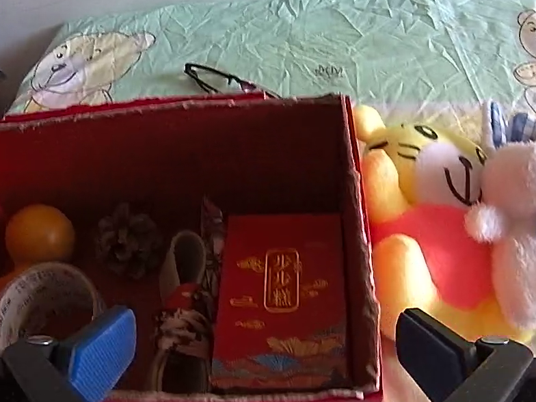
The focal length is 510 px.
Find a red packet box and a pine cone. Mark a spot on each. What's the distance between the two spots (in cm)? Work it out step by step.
Red packet box: at (282, 316), depth: about 29.7 cm
Pine cone: at (130, 239), depth: about 34.4 cm
Difference across the image: about 11.2 cm
Depth difference = 34.4 - 29.7 = 4.7 cm
Straight-line distance = sqrt(difference across the image^2 + depth difference^2) = sqrt(11.2^2 + 4.7^2) = 12.1 cm
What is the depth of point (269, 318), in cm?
29.7
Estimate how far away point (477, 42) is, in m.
0.544
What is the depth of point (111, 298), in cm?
34.6
